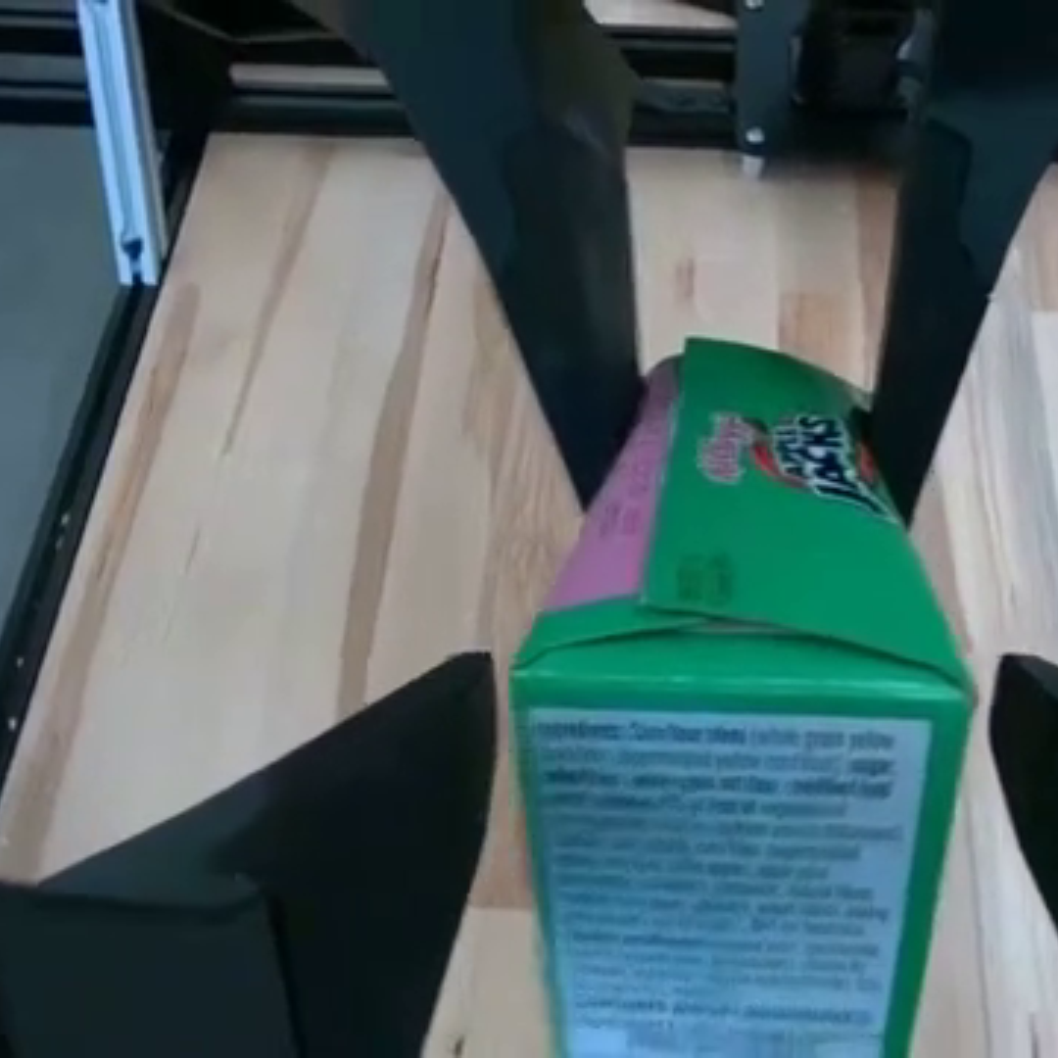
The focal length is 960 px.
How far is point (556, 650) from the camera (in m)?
0.092
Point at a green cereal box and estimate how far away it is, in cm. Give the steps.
Pixel: (745, 695)
Edge pixels: (512, 699), (971, 699)
Size in pixels = 971 - 512 = 459 px
Real size ≈ 4.3 cm
Depth = focal length × real size / size in pixels = 960 × 4.3 / 459 = 9.0 cm
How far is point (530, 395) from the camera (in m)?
0.473
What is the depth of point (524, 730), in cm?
9.4
